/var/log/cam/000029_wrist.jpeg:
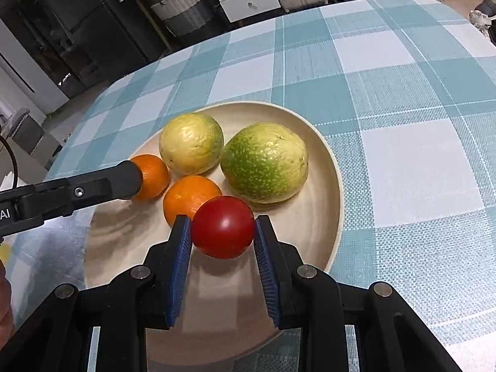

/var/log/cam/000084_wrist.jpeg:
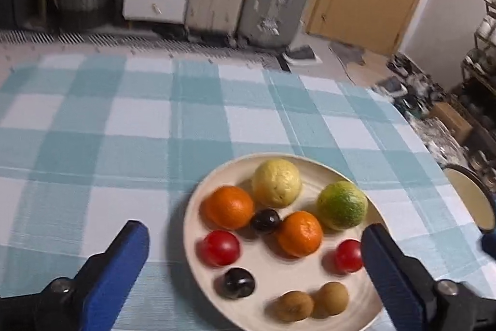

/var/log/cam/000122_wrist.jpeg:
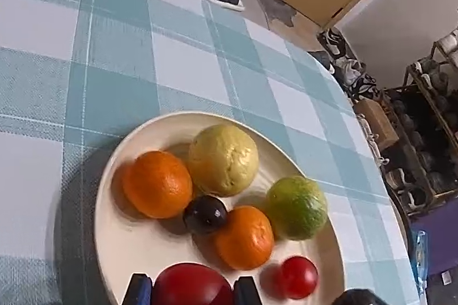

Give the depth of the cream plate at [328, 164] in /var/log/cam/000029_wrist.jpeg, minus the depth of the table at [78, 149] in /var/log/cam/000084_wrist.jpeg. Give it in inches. -6
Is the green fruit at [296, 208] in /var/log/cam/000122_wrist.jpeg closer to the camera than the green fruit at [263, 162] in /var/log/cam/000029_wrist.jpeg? No
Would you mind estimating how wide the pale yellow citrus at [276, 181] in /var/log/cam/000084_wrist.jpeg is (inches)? 2
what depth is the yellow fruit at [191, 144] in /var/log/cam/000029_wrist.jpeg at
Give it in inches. 7
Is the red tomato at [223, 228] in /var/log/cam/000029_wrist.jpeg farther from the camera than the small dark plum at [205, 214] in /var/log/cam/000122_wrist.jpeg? No
